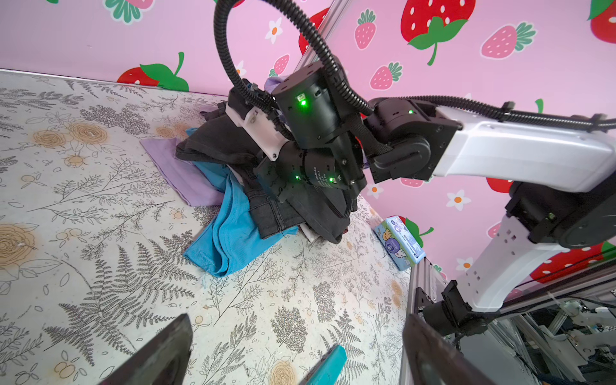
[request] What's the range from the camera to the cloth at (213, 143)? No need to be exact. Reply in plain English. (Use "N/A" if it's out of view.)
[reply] The cloth at (213, 143) sits 36 cm from the camera.
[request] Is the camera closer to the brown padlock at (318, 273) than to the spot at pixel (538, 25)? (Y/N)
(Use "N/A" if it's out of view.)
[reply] N/A
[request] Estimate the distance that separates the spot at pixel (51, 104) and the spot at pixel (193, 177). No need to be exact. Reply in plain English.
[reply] As the crow flies, the spot at pixel (51, 104) to the spot at pixel (193, 177) is 20 cm.
